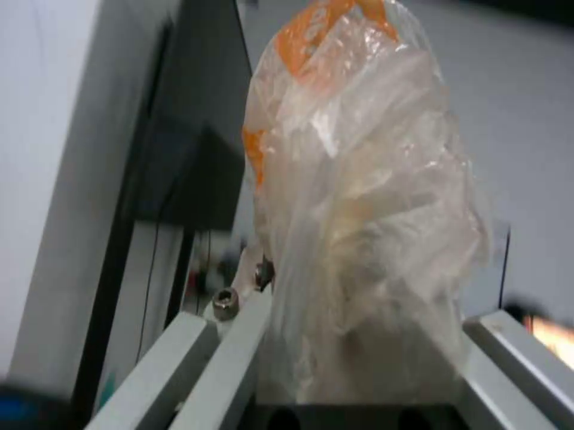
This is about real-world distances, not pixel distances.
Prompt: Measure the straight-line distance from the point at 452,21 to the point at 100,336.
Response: 318.2 cm

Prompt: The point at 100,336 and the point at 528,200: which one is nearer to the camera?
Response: the point at 100,336

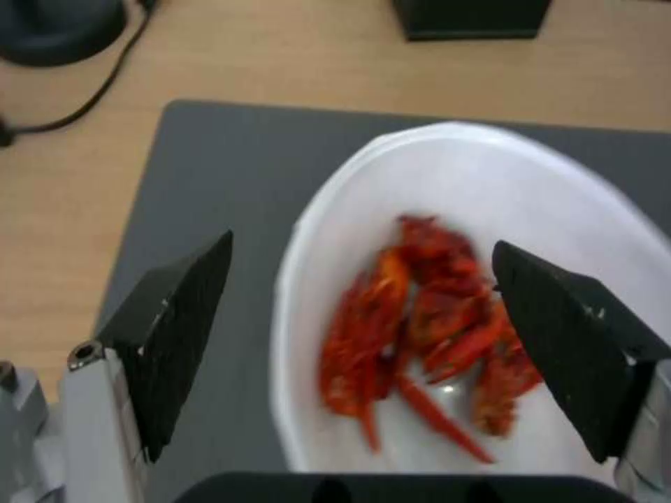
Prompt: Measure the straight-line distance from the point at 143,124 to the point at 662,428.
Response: 40.6 cm

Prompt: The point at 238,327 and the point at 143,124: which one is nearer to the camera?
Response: the point at 238,327

